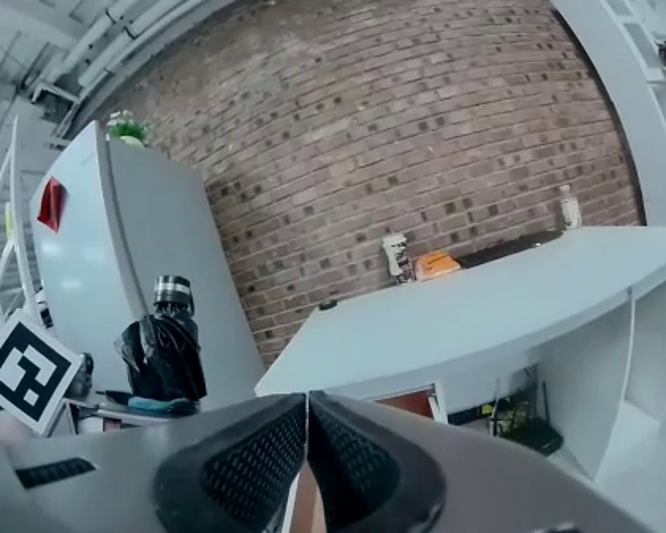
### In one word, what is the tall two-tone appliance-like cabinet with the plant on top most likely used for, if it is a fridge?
Cooling

### In terms of depth, which comes first from the camera: the spot at [170, 347] or the point at [241, 348]?
the spot at [170, 347]

### What distance separates the point at [340, 257] from the camera? A rough figure will do.
99 centimetres

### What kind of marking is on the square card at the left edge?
It has a blocky black-and-white pattern, like a printed square marker code.

### Estimate the depth separation of the point at [271, 325] relative to the point at [114, 144]. A rough figure will do.
57 centimetres

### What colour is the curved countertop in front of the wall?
The curved countertop is white.

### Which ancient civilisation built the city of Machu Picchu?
Machu Picchu was built by the Inca.

